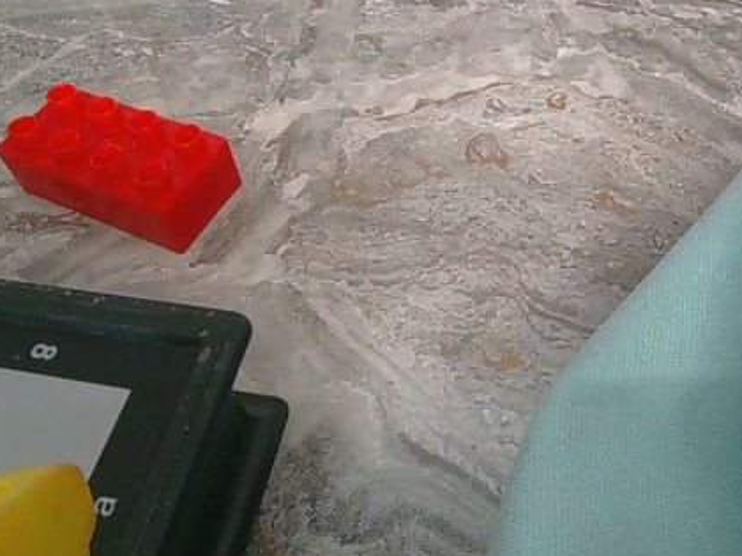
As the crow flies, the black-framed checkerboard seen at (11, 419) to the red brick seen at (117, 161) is 0.09 m.
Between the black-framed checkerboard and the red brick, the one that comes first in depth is the black-framed checkerboard.
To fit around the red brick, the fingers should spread 0.04 m.
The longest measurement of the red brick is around 0.07 m.
